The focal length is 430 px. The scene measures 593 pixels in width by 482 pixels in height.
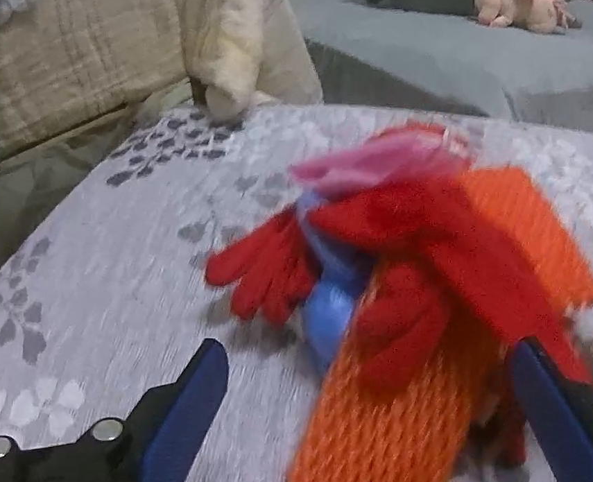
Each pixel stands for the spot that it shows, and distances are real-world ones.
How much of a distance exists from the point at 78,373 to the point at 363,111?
1.272 feet

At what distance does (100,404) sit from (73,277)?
0.122m

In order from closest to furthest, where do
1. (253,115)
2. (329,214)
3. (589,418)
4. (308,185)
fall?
(589,418) → (329,214) → (308,185) → (253,115)

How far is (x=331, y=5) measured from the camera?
1.357 meters

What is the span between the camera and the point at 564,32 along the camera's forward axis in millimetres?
1032

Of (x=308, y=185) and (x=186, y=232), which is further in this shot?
(x=186, y=232)

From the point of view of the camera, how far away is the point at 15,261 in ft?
1.055

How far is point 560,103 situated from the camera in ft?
2.286

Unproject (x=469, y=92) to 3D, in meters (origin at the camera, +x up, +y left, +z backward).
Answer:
(0.257, -0.292, -0.655)

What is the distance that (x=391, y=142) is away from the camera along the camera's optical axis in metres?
0.217

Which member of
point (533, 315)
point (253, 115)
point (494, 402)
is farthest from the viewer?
point (253, 115)

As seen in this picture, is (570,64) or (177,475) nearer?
(177,475)

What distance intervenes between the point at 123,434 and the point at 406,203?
149mm

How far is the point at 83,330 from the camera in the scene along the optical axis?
0.857ft

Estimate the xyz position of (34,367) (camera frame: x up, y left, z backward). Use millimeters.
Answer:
(-84, 180, -238)

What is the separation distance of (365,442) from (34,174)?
5.984 feet

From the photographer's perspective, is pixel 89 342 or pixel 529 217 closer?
pixel 529 217

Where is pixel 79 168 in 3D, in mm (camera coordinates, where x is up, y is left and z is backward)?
(271, 873, -1516)

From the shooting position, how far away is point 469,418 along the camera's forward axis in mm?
158

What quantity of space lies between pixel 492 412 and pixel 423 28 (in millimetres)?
1043

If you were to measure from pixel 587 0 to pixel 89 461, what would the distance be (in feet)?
8.884

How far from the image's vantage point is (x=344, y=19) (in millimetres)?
1144

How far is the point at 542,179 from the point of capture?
34.1 cm
